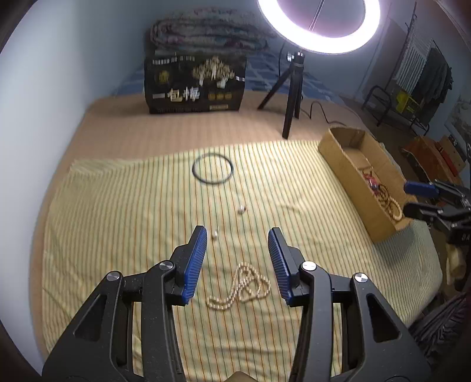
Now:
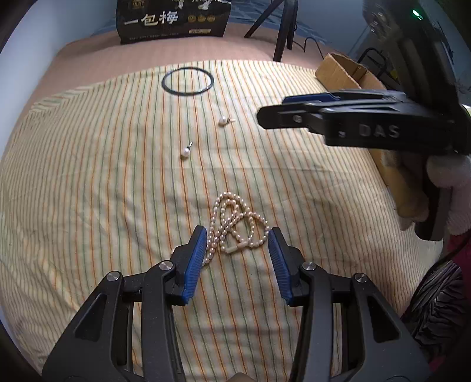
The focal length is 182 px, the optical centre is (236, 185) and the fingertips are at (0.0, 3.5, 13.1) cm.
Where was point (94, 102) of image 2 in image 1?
[137, 180]
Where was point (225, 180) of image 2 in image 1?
[242, 255]
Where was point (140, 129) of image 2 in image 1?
[180, 213]
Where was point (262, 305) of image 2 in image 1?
[264, 334]
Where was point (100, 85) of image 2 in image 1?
[140, 163]
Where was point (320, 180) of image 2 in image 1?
[311, 251]
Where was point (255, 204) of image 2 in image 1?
[262, 270]
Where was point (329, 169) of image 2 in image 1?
[320, 240]
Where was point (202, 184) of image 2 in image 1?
[227, 257]
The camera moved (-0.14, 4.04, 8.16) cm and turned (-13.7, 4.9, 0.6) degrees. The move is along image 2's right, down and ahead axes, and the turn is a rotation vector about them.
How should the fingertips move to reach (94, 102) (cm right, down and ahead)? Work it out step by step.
Match in image 1: (137, 180)
Lens distortion: too large to triangulate
Depth ~ 16.4 cm
Right of the camera ~ -18.4 cm
Down from the camera ~ -10.9 cm
Offset = (right, down, depth) - fingertips = (-18.4, -10.9, 16.4) - (0.0, 3.5, 13.1) = (-18.4, -14.4, 3.3) cm
Would closing now pinch that exact spot? no
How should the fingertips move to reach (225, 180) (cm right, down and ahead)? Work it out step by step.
Match in image 1: (242, 255)
Lens distortion: too large to triangulate
Depth ~ 16.2 cm
Right of the camera = (x - centre x) * depth / focal length = (225 - 236) * 16.2 / 182 = -1.0 cm
Down from the camera = (y - centre y) * depth / focal length = (180 - 185) * 16.2 / 182 = -0.4 cm
Offset = (right, down, depth) - fingertips = (-1.0, -0.4, 16.2) - (0.0, 3.5, 13.1) = (-1.0, -3.9, 3.1) cm
Would closing now pinch that exact spot? no
